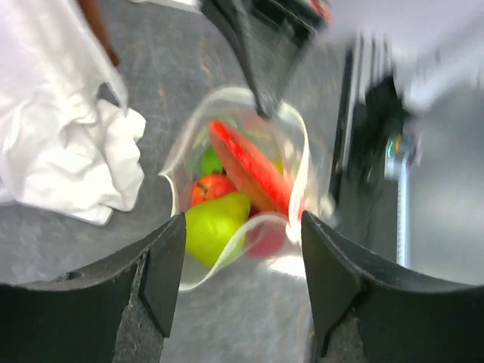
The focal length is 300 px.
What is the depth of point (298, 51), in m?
0.238
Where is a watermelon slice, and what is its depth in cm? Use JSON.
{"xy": [254, 175], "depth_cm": 28.6}
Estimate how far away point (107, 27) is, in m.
0.665
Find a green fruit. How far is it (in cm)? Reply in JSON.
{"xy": [214, 219], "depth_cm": 28.9}
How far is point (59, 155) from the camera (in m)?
0.388
